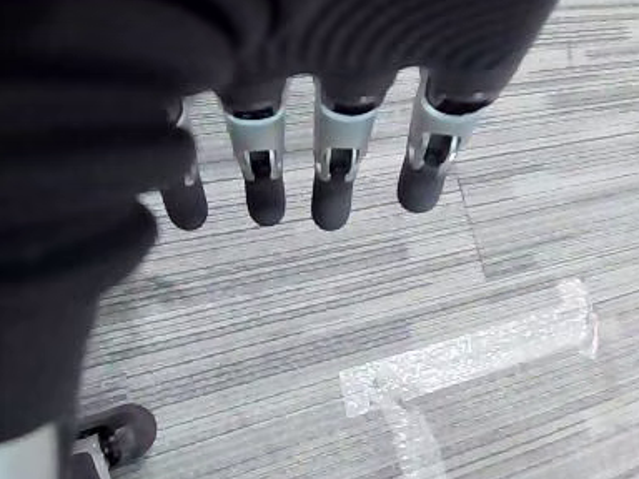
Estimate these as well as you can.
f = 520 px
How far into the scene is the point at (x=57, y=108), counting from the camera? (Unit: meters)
0.051 m
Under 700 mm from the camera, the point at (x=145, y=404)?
yes
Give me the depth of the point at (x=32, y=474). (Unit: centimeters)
12.7 cm
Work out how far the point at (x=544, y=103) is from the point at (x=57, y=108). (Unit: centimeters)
79.8 cm
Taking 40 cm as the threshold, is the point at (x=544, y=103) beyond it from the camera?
yes
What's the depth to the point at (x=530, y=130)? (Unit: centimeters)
74.4 cm
